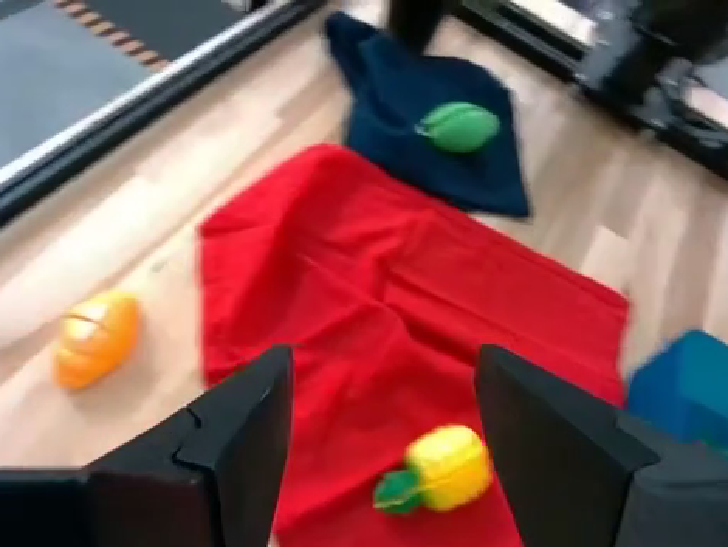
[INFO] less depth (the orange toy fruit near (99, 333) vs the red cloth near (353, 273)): the orange toy fruit
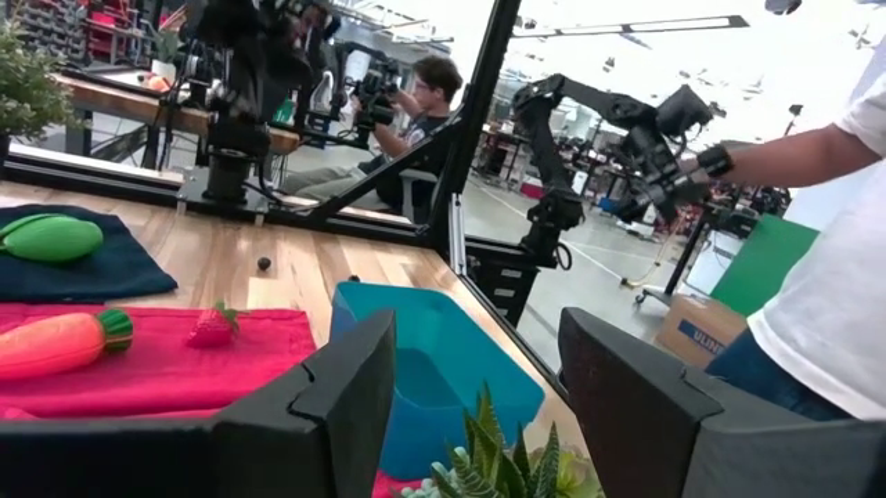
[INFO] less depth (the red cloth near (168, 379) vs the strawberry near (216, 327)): the red cloth
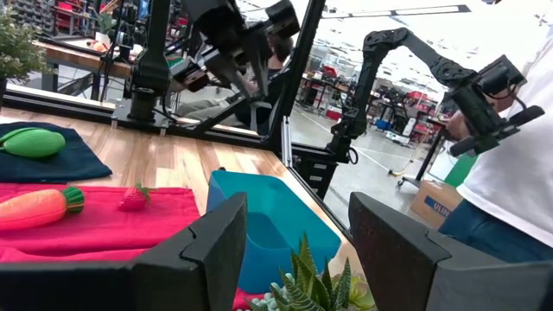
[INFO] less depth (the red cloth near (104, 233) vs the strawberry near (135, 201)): the red cloth
